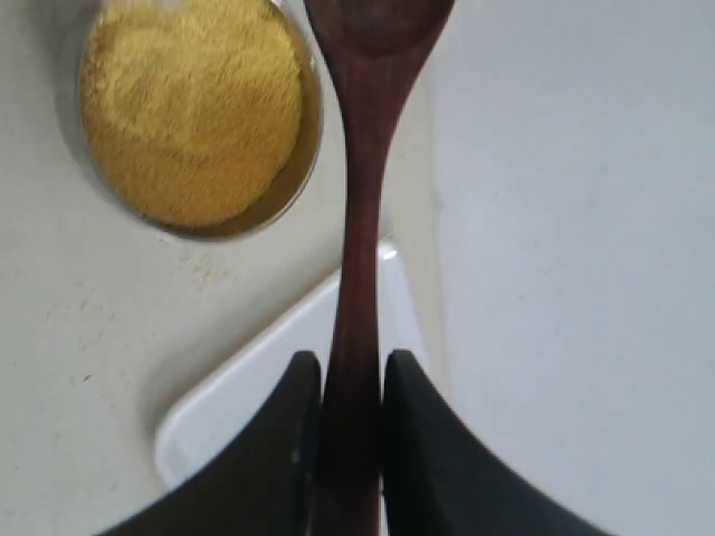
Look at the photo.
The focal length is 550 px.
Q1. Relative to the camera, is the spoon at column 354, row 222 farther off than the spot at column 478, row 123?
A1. no

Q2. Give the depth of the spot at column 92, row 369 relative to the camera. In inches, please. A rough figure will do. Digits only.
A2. 12

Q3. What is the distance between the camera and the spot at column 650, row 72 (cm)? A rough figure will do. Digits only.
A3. 38

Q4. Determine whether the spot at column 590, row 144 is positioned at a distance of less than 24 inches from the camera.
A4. yes

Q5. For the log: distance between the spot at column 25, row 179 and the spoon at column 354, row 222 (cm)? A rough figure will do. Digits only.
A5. 23

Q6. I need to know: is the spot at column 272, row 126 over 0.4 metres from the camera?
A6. no

